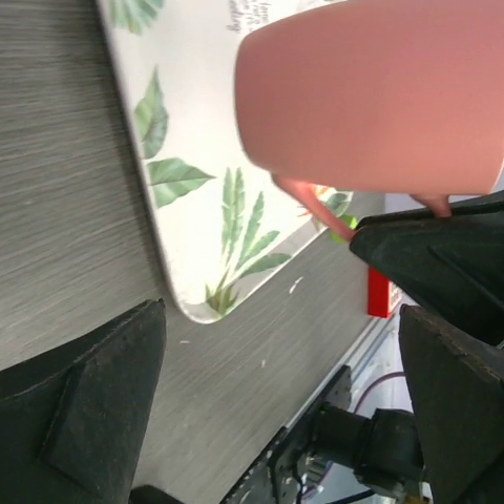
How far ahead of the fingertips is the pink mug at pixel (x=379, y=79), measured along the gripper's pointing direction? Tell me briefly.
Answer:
Approx. 0.067 metres.
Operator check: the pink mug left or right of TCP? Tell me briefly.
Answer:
Right, that's it.
